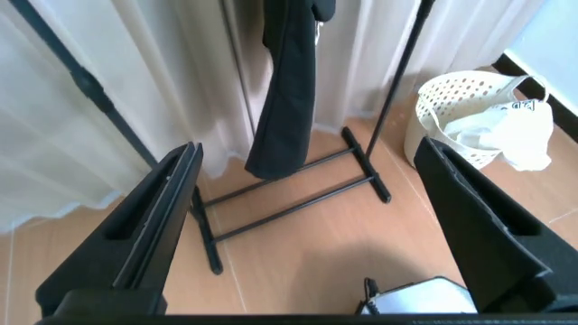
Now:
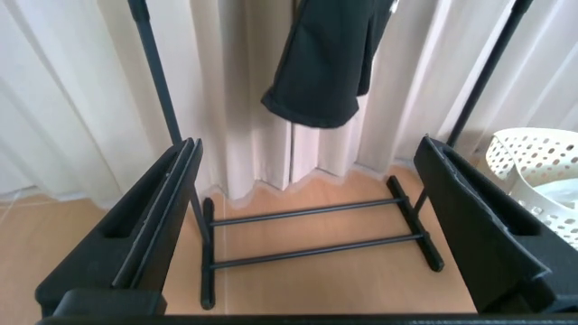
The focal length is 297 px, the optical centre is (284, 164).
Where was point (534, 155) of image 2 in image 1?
[456, 92]
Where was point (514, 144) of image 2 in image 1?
[439, 87]
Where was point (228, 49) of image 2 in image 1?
[179, 73]
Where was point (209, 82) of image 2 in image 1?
[168, 102]
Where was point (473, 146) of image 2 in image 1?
[411, 85]
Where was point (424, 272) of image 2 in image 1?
[377, 206]
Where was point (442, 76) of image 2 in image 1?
[376, 38]
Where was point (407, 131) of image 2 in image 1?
[355, 87]
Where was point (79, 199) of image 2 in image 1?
[73, 209]
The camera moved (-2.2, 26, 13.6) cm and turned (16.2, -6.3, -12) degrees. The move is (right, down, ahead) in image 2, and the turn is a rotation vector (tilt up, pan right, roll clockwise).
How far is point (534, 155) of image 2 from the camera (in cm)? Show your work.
In image 1: (456, 92)
Lens distortion: small
Corrected for the turn = (456, 92) rotated by (-16.2, 6.3, 12) degrees = (504, 218)
Parallax in y = 218 - 155 = 63 px
Pixels from centre = 218 - 164 = 54 px
Depth = (focal length * move down - pixels from centre * move ahead) / parallax = (297 * 26 - 54 * 13.6) / 63 = (7722 - 734.4) / 63 = 6987.6 / 63 = 110.9 cm
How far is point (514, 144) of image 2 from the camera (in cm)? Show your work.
In image 1: (439, 87)
Lens distortion: small
Corrected for the turn = (439, 87) rotated by (-16.2, 6.3, 12) degrees = (485, 209)
Parallax in y = 209 - 144 = 65 px
Pixels from centre = 209 - 164 = 45 px
Depth = (focal length * move down - pixels from centre * move ahead) / parallax = (297 * 26 - 45 * 13.6) / 65 = (7722 - 612) / 65 = 7110 / 65 = 109.4 cm
